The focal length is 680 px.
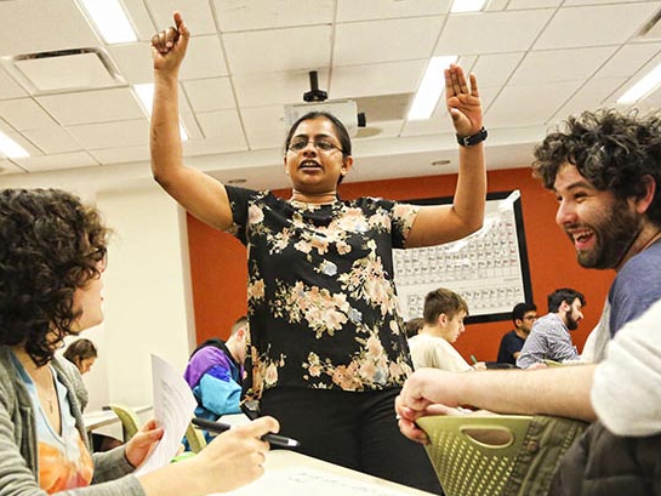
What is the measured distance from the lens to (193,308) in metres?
7.28

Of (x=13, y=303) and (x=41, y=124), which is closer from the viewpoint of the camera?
(x=13, y=303)

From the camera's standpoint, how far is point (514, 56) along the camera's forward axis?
15.6ft

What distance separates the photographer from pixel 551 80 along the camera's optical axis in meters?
5.27

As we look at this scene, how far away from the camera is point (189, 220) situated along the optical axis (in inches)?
292

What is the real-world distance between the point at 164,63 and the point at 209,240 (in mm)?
5860

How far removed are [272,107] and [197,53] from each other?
42.2 inches

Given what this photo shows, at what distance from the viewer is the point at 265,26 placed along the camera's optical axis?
4056 millimetres

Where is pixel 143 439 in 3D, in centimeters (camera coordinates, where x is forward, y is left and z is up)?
(125, 34, -35)

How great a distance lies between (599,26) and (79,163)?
445cm

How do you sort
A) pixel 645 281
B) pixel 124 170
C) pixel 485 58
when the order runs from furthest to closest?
1. pixel 124 170
2. pixel 485 58
3. pixel 645 281

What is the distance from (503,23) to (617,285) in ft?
11.9

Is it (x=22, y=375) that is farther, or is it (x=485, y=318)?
(x=485, y=318)

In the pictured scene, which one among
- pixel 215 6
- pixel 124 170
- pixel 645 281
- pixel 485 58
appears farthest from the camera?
pixel 124 170

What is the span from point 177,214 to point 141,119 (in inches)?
65.0

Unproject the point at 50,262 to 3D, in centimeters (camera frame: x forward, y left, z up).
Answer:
(101, 42, -2)

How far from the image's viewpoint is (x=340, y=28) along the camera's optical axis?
4.15 m

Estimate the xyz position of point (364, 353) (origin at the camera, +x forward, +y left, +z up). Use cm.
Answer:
(152, -8, -24)

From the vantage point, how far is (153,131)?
1614 mm

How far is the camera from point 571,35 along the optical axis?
14.8 feet

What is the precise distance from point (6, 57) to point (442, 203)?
445 cm

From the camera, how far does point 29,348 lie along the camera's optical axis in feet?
3.45
